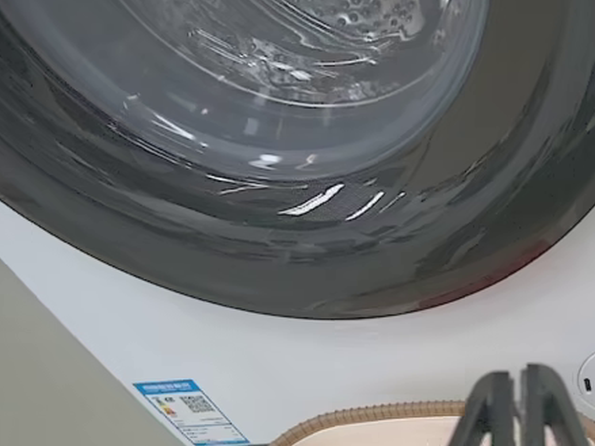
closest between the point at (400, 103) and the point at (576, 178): The point at (576, 178).
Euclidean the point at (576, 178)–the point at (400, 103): 13.2cm.
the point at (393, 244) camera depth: 48.4cm.
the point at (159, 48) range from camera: 52.4cm.
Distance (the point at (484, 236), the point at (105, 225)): 28.4cm.
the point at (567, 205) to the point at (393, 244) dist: 13.0cm.
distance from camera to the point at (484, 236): 44.6cm.
